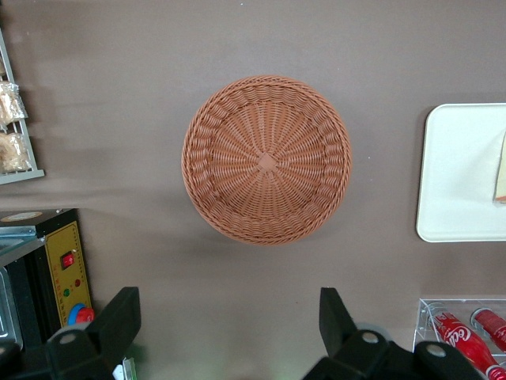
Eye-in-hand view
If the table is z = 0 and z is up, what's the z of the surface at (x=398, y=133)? It's 0mm up.
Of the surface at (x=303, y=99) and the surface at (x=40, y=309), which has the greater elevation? The surface at (x=40, y=309) is higher.
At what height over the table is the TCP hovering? The tips are 436mm up.
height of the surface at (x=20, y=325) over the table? Its height is 135mm.
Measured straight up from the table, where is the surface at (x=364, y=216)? It's 0mm up.
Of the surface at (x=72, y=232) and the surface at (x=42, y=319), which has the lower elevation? It's the surface at (x=72, y=232).
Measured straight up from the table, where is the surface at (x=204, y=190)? Its height is 34mm.
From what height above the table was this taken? It's 586mm up.
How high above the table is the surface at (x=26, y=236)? It's 121mm up.
